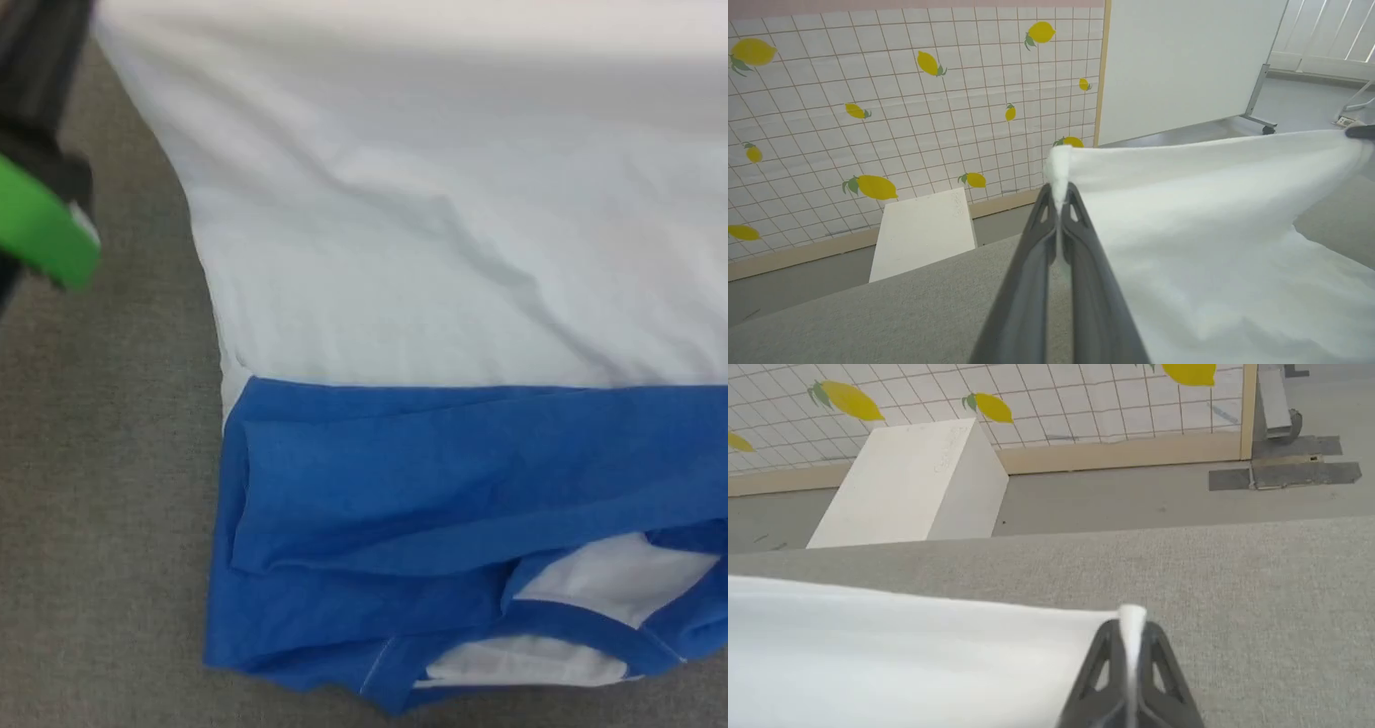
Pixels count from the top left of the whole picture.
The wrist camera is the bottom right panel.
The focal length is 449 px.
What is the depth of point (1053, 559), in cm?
31.5
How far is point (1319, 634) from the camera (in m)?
0.24
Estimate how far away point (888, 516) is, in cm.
71.0
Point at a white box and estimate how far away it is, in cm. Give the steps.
Location: (916, 485)
Endpoints: (840, 486), (1007, 476)
Apparent size = √((1007 − 840)² + (486 − 476)²) = 167 px
Physical size ≈ 29.3 cm
Depth = focal length × physical size / apparent size = 449 × 29.3 / 167 = 78.8 cm
